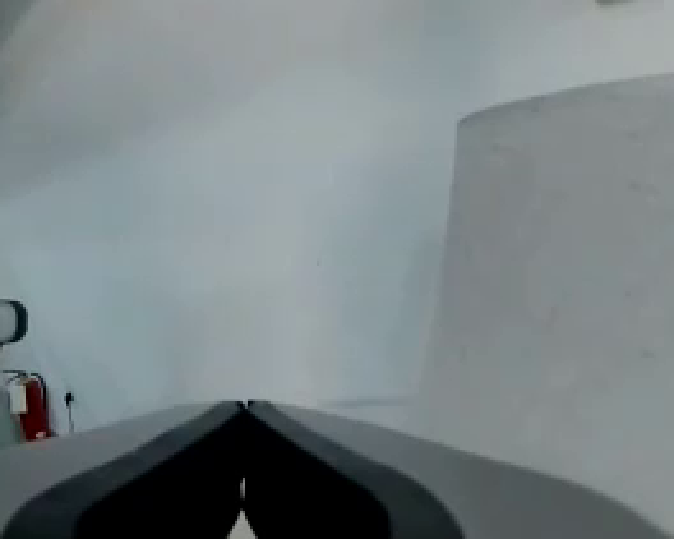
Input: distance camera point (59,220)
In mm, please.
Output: 1170 mm
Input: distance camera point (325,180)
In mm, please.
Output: 649 mm
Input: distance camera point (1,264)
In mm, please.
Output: 1656 mm
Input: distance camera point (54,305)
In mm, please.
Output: 1314 mm
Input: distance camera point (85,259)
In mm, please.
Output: 1114 mm
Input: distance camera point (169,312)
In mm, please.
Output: 931 mm
